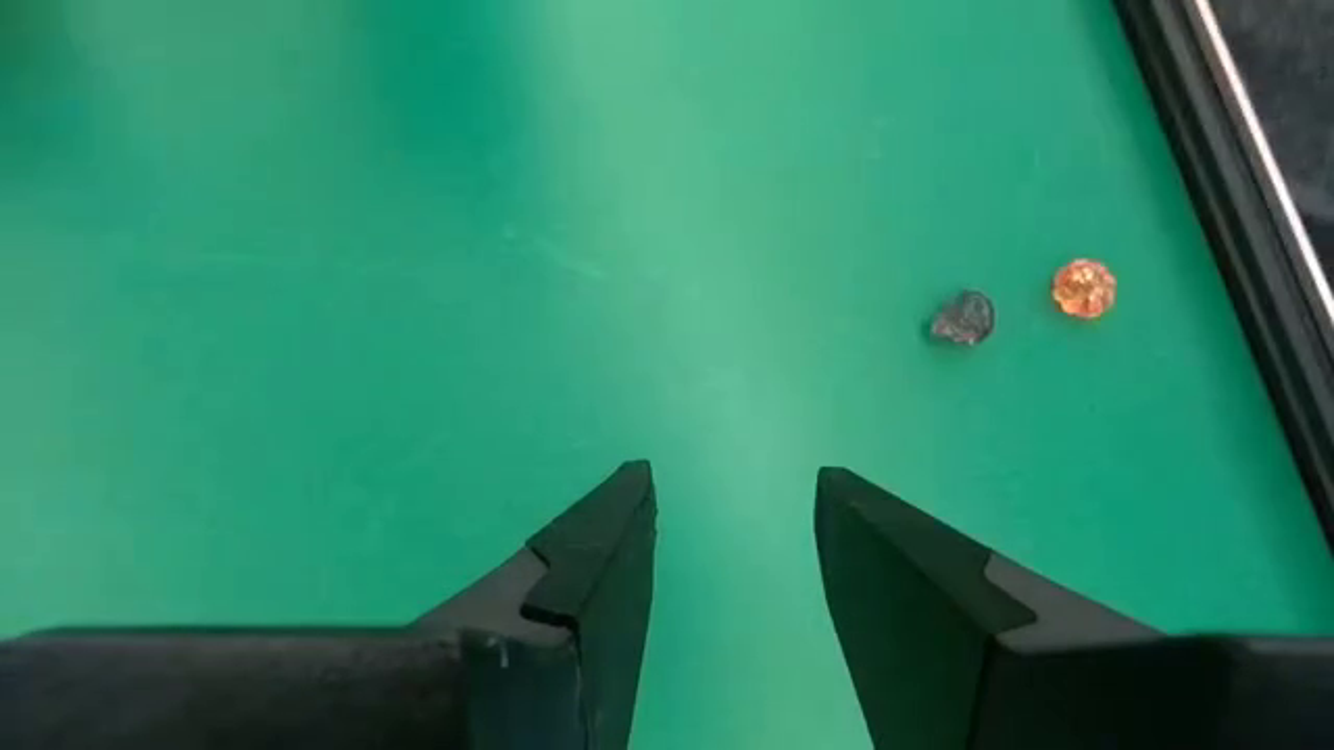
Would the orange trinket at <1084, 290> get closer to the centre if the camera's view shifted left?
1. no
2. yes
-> 1
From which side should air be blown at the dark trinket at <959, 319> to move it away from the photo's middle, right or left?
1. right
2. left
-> 2
